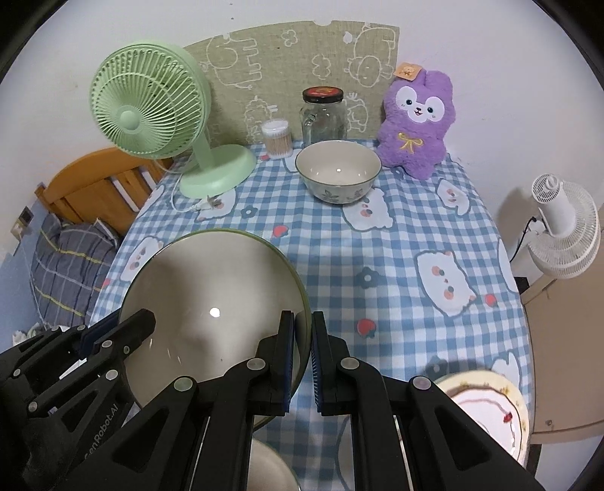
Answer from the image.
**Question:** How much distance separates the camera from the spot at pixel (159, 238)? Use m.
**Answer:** 0.361

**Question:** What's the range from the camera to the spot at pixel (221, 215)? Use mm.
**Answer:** 376

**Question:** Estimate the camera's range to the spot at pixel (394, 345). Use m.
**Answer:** 0.236

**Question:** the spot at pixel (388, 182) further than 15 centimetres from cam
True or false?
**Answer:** true

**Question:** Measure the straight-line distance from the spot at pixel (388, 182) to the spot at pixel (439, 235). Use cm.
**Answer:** 13.1

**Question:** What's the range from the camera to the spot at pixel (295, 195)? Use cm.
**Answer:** 38.2

